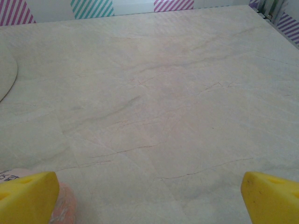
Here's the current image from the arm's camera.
> Tell me which way, left or right, the TCP should go for the pink bottle near (x=68, y=210).
left
> As the gripper's camera sees it, which way, up or down, to aim at the pink bottle near (x=68, y=210)?
down
> Given the gripper's current pointing direction, how far ahead of the fingertips is the pink bottle near (x=68, y=210) in millimeters?
10
